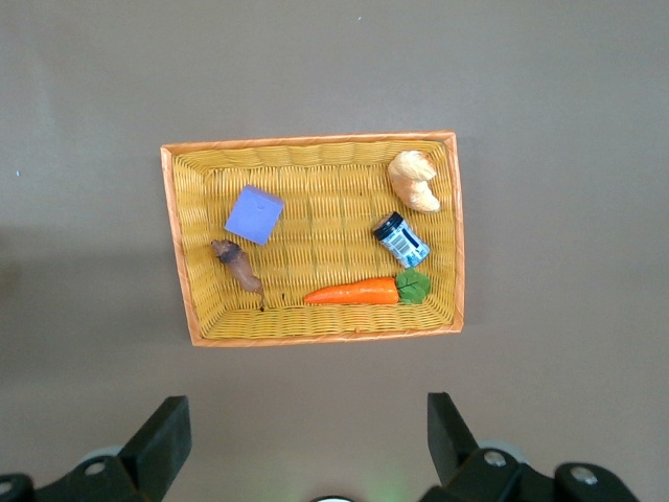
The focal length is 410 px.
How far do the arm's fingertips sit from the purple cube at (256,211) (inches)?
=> 16.3
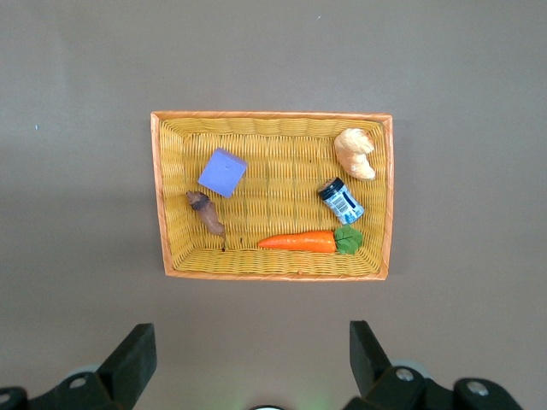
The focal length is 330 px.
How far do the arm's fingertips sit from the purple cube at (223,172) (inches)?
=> 16.0
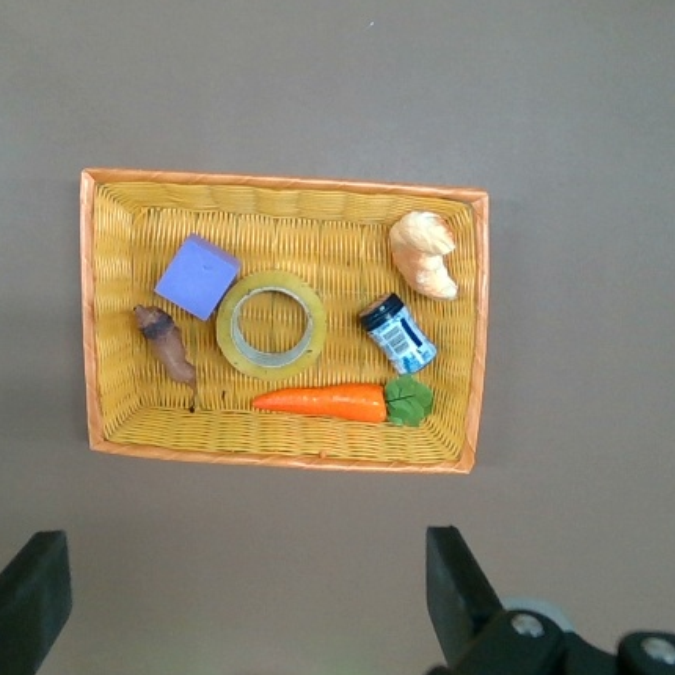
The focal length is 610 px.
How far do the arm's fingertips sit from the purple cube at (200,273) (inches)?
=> 17.5
